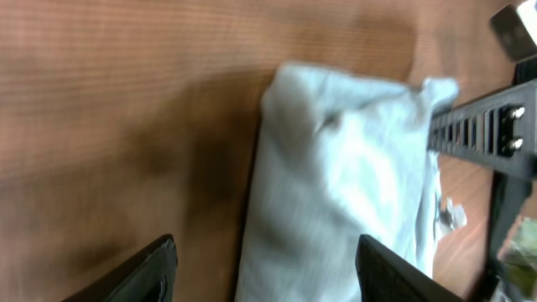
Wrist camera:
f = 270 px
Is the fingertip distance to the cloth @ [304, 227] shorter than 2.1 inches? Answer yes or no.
Yes.
